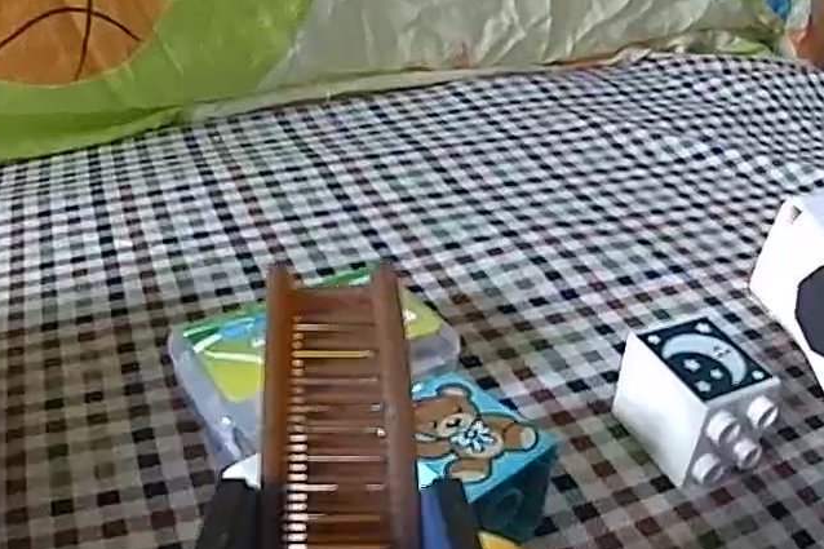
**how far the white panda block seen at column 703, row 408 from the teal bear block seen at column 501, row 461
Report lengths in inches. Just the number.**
2.4

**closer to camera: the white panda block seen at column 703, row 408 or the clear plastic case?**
white panda block

